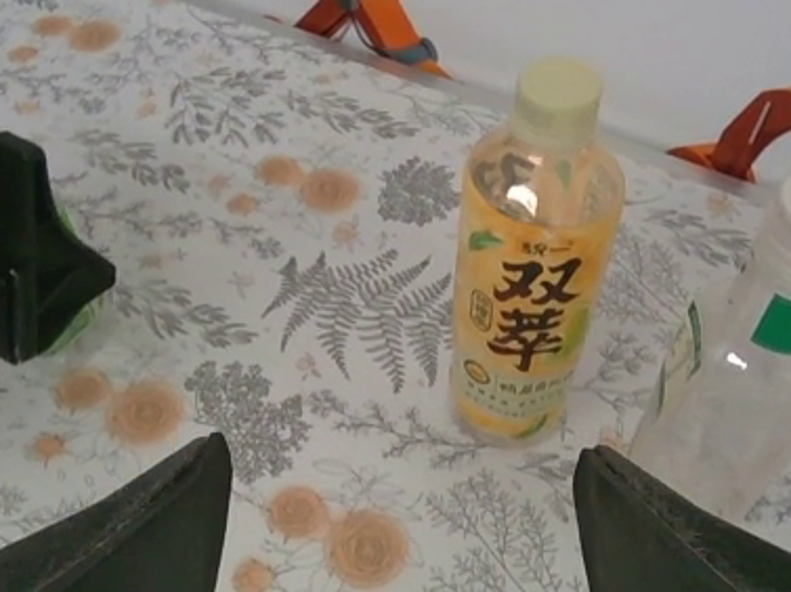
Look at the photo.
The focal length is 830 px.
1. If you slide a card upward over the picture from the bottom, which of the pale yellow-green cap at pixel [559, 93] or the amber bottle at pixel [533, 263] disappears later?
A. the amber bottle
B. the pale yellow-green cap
B
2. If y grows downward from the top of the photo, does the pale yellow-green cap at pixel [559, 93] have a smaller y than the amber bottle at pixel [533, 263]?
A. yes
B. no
A
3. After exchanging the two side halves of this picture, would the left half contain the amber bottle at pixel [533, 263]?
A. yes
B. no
A
